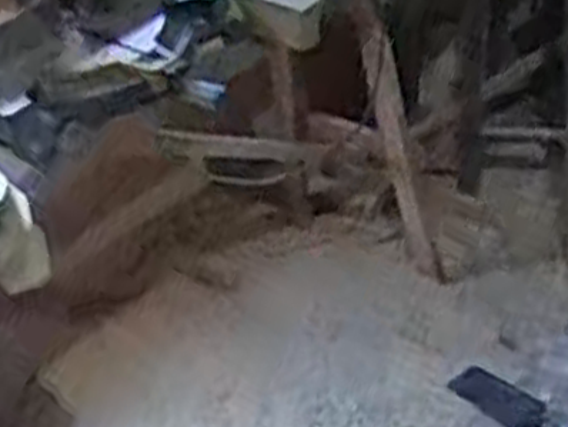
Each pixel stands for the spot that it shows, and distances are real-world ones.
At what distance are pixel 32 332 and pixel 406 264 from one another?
761mm

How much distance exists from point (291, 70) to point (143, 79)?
41.5 cm

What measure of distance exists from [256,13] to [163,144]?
1.345ft

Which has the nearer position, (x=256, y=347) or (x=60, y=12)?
(x=60, y=12)

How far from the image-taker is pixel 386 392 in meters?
2.07

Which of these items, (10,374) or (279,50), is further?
(10,374)

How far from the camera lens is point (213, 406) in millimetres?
1993

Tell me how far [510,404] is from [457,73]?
1.58 metres

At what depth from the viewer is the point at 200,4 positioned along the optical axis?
1.71 meters

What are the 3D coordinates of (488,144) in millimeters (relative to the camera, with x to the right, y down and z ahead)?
(515, -172, 2719)

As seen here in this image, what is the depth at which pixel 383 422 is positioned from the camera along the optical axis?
2.02 meters

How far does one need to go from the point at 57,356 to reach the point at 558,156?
138.8 centimetres

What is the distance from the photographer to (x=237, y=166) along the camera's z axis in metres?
2.08

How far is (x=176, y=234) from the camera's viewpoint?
89.64 inches

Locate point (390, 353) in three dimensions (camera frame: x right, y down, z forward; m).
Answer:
(0.210, 0.276, 2.127)

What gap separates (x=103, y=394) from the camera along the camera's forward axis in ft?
6.63

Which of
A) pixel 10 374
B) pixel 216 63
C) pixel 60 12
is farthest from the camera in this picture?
pixel 10 374

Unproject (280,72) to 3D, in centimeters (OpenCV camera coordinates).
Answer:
(-0.5, -23.8, 184.8)

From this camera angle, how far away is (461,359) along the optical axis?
217.9 cm

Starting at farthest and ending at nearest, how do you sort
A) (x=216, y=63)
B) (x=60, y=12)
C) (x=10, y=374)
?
1. (x=10, y=374)
2. (x=216, y=63)
3. (x=60, y=12)

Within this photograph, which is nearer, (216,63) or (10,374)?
(216,63)

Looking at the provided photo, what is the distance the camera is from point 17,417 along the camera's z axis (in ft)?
6.59

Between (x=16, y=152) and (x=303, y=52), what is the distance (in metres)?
0.53
